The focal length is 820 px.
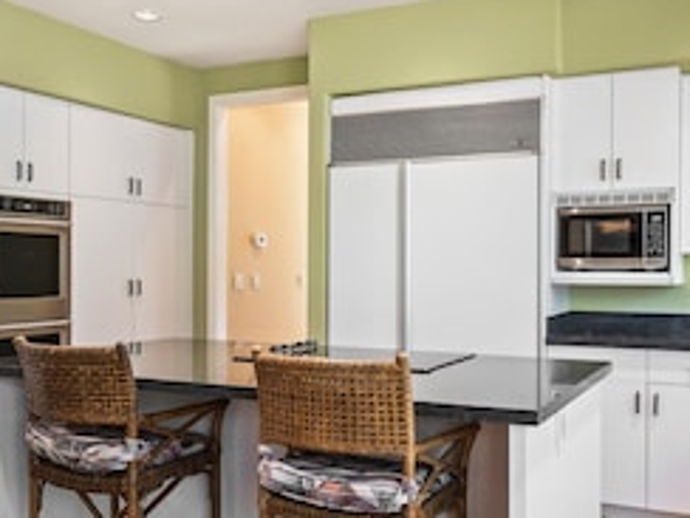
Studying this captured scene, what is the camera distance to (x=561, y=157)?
4.35 meters

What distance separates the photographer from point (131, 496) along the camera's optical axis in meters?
2.43

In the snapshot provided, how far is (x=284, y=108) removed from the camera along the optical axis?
6.84 metres

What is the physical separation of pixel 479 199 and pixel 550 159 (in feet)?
1.36

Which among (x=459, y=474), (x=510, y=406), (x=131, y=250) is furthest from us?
(x=131, y=250)

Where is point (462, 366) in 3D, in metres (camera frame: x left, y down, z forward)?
(-0.39, 0.36, 2.70)

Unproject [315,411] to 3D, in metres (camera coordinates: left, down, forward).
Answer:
(0.08, 0.40, 2.10)

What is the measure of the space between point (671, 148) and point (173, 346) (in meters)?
2.67

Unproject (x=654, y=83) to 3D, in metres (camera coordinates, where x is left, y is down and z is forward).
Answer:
(-1.56, -0.88, 4.18)

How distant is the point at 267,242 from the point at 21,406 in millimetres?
3665

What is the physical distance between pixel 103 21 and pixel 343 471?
369 centimetres

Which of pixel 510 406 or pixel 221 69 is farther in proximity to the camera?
pixel 221 69

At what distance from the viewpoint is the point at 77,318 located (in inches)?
193

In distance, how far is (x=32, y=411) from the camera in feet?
8.67

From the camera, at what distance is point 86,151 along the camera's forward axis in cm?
502

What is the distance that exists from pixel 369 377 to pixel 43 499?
1.67m

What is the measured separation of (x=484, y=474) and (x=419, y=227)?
220 centimetres

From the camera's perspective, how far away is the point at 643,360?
4008 millimetres

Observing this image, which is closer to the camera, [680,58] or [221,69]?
[680,58]

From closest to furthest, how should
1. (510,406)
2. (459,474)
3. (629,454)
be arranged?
(510,406), (459,474), (629,454)

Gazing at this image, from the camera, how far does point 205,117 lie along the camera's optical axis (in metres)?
6.07

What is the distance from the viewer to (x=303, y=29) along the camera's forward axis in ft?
16.8
